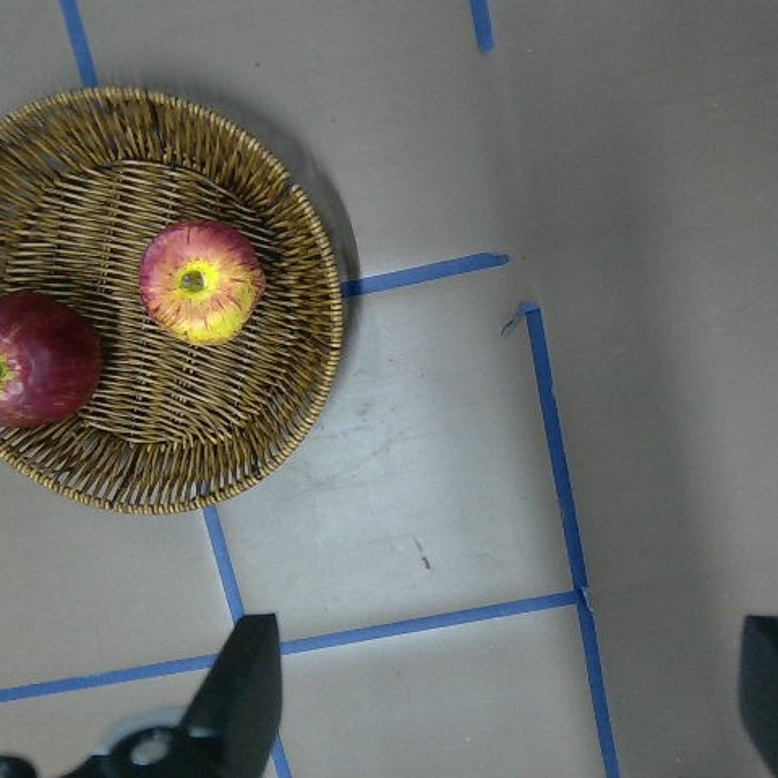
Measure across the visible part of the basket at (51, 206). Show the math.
Physical size ≈ 24.8 cm
Edges: (132, 89), (132, 511)
Size in the image = 511 - 89 = 422 px
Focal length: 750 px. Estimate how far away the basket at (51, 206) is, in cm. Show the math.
Depth = focal length · physical size / size in the image = 750 · 24.8 / 422 = 44.1 cm
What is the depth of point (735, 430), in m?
0.490
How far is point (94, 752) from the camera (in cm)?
54.7
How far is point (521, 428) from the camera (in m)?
0.492
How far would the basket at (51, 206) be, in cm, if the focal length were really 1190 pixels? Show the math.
Depth = focal length · physical size / size in the image = 1190 · 24.8 / 422 = 69.9 cm
